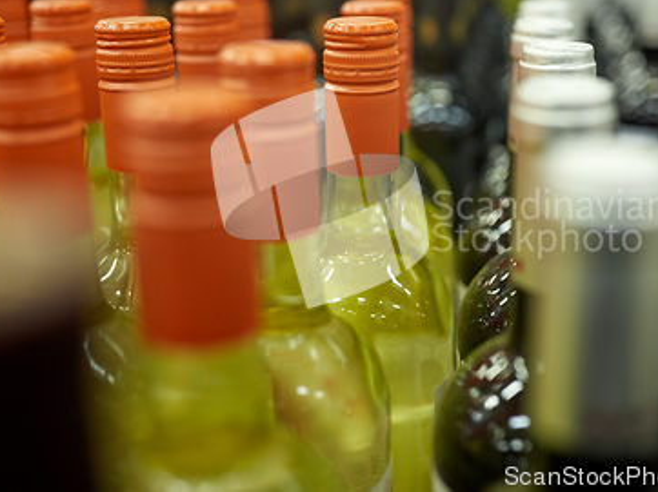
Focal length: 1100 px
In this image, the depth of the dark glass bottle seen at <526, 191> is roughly 458 mm.
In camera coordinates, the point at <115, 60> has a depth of 538 mm.
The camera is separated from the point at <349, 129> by 562 mm.
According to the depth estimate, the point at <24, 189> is 474 mm from the camera.
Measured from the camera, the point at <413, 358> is 631 mm away.
